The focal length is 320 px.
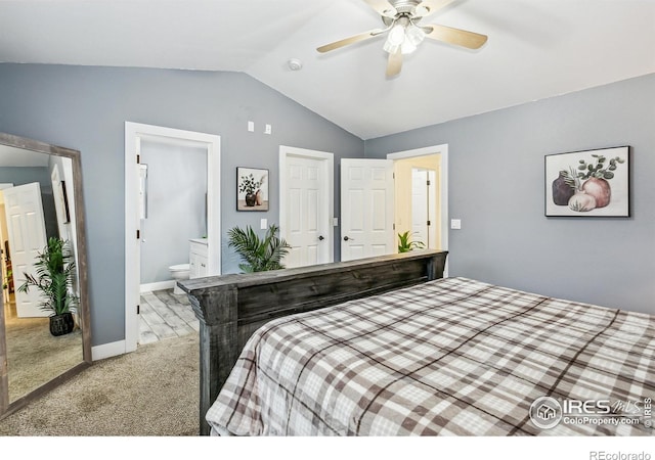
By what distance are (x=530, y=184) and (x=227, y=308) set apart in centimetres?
296

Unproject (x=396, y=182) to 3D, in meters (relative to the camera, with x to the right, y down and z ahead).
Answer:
(0.97, -0.67, 4.43)

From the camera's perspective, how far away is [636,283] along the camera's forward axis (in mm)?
2465

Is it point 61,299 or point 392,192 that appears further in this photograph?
point 392,192

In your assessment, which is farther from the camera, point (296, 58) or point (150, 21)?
point (296, 58)

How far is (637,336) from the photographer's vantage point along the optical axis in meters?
1.21

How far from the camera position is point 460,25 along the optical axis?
2.28 meters

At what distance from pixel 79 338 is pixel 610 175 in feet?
14.4

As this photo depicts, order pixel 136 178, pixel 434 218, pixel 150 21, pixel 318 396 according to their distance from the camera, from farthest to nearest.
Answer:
pixel 434 218, pixel 136 178, pixel 150 21, pixel 318 396

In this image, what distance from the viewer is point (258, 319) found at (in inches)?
59.2

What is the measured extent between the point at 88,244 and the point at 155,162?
262 centimetres

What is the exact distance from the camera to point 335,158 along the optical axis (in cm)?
420

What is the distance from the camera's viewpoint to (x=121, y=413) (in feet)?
6.19

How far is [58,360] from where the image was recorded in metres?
2.27

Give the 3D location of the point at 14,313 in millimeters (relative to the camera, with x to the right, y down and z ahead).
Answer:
(-1895, 506, 1921)

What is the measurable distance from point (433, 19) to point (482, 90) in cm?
97

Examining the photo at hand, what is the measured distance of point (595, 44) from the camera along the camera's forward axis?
2225 millimetres

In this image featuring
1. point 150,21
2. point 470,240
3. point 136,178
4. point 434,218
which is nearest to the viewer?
point 150,21

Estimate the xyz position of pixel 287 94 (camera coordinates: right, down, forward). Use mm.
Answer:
(-471, -1581, 3693)

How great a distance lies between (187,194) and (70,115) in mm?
2772

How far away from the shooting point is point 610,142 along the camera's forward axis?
2.56m

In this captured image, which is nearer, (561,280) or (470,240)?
(561,280)

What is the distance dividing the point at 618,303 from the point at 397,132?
2.79 metres
